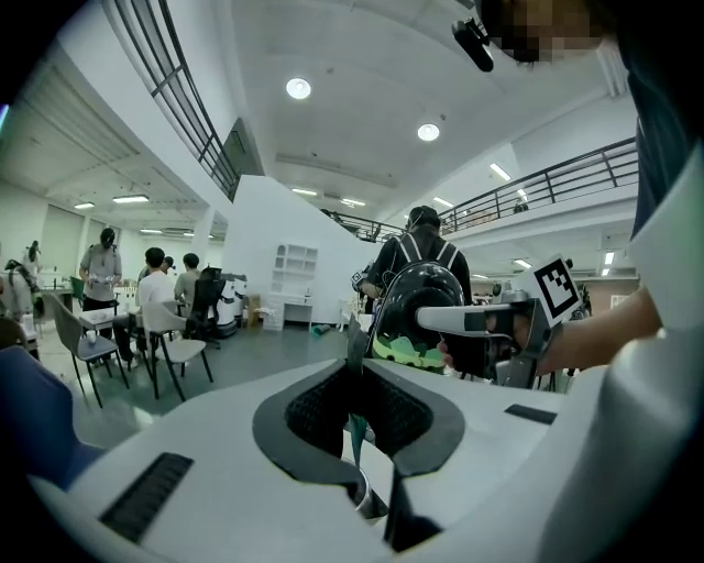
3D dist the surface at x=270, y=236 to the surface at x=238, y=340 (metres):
2.61
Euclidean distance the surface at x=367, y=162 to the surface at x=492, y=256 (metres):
6.01
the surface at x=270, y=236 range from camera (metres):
4.00
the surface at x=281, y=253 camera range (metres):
4.02
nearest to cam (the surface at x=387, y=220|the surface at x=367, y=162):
surface at x=367, y=162
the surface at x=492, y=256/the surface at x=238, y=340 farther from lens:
surface at x=492, y=256
